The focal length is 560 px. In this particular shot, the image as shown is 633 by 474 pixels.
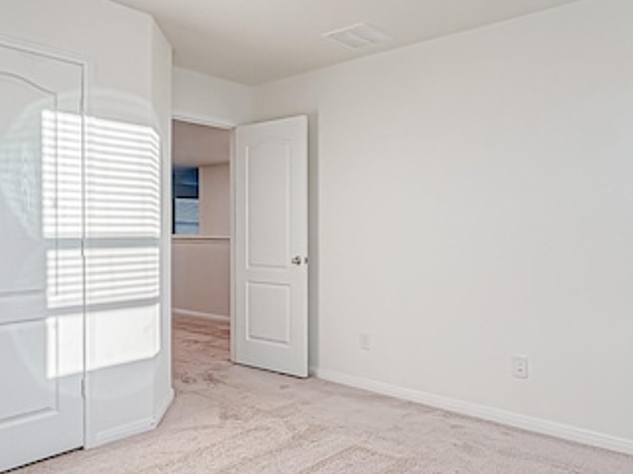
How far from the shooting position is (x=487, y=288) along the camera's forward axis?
138 inches

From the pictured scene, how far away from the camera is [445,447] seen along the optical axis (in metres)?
3.02

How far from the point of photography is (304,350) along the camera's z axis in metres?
4.41

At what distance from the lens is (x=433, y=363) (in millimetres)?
3759

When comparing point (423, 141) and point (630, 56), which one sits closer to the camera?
point (630, 56)

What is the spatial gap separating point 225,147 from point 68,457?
4767mm

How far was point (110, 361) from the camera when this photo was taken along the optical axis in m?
3.04

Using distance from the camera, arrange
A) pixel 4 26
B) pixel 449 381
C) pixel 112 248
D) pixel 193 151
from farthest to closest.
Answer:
pixel 193 151 > pixel 449 381 > pixel 112 248 > pixel 4 26

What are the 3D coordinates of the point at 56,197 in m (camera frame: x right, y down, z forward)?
(-1.33, -0.20, 2.80)

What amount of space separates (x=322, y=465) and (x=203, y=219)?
5.79 m

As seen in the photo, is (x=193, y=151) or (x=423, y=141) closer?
(x=423, y=141)

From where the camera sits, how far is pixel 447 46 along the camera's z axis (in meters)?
3.67

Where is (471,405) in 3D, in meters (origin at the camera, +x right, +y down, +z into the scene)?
(0.97, 1.06, 3.56)

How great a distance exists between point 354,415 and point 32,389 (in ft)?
6.09

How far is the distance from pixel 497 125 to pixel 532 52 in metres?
0.45

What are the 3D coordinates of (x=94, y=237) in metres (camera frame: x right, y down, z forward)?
(-1.20, 0.00, 2.97)

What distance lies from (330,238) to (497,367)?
1558mm

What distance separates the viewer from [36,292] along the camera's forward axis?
273cm

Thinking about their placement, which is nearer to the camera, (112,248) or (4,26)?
(4,26)

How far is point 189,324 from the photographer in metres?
7.12

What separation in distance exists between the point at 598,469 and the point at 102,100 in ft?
10.3

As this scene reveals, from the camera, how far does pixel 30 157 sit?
8.81 ft

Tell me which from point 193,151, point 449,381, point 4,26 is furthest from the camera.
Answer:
point 193,151
